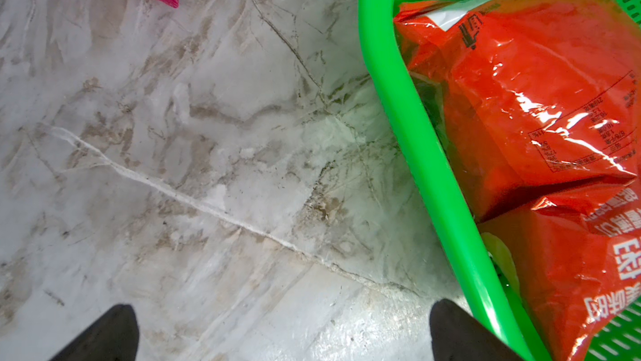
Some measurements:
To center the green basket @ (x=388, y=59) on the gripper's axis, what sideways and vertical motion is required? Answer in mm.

49mm right and 58mm up

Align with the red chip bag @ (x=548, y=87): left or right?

right

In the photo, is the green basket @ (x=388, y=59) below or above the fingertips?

above

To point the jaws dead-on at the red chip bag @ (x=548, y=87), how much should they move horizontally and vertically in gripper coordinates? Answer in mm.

123mm right and 47mm up

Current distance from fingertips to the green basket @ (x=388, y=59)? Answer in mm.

around 109mm

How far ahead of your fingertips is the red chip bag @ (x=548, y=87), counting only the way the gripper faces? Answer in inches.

around 2.9in

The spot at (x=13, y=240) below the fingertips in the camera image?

no

